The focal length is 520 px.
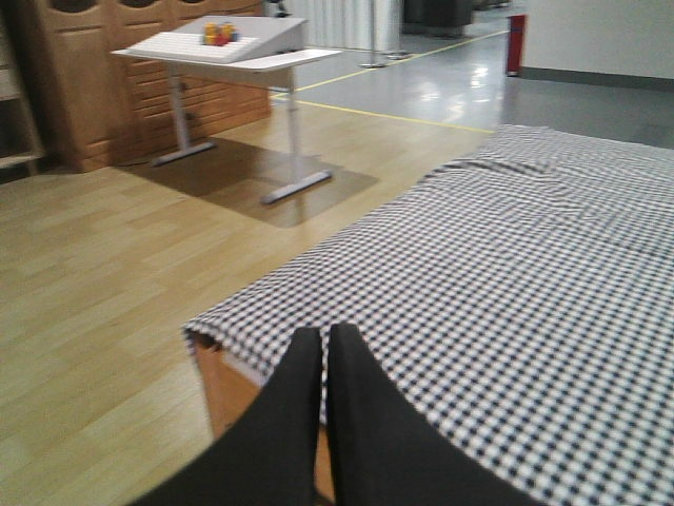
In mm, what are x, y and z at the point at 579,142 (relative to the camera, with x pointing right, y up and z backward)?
(797, 281, -1669)

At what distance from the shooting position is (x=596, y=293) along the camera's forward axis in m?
0.914

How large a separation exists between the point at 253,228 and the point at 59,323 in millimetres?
879

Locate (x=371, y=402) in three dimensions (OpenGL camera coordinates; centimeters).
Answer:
(0.7, -2.7, -8.4)

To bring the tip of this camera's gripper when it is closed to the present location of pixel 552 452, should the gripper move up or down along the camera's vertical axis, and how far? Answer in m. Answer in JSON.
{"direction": "down", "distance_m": 0.238}

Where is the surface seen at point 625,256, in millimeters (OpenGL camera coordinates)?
(575, -49, -1022)

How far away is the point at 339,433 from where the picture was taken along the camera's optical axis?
90mm

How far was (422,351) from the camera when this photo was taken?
0.807 metres

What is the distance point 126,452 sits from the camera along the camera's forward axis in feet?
4.169

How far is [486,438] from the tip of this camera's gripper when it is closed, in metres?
0.625

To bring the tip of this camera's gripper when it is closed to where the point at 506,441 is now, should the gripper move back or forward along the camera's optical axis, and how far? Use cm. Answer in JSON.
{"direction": "forward", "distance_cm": 53.8}

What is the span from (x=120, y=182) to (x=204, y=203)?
0.640 m

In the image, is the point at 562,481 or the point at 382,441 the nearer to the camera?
the point at 382,441

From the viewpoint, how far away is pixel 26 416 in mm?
1387

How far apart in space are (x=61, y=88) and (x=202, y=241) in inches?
54.23

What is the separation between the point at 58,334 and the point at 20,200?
1.370 m

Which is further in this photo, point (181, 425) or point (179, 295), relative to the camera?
point (179, 295)

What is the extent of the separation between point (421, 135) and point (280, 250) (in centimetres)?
179.7

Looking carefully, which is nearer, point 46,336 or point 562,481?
point 562,481

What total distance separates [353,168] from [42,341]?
187.2 cm

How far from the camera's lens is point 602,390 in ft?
2.360

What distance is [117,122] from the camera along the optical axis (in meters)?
3.172

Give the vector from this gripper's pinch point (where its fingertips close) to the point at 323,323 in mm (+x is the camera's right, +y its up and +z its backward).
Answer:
(-7, -125, -763)

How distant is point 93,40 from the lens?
2.932 meters

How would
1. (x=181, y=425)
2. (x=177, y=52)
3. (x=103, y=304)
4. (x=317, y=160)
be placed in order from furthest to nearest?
(x=317, y=160) → (x=177, y=52) → (x=103, y=304) → (x=181, y=425)

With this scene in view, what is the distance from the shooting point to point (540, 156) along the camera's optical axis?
5.164ft

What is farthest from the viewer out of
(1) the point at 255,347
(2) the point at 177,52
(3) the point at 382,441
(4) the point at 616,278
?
(2) the point at 177,52
